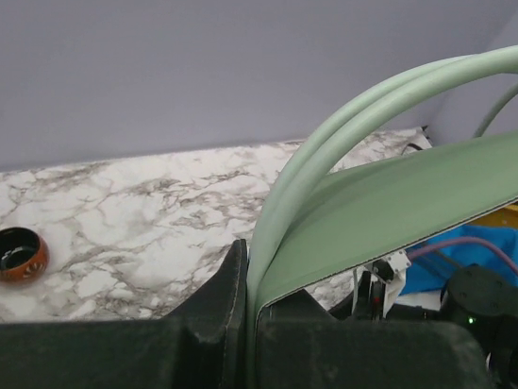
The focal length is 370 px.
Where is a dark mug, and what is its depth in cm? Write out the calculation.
Position in the image: (14, 255)
Edge pixels: (12, 228), (12, 284)
Size in pixels = 284 - 228 = 56 px
Actual size ~ 8.3 cm
Distance = focal length * actual size / size in pixels = 370 * 8.3 / 56 = 54.8 cm
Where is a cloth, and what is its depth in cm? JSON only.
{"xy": [429, 273], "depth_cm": 68.1}
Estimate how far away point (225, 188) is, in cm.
74.7
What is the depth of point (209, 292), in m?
0.095
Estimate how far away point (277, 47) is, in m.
0.652
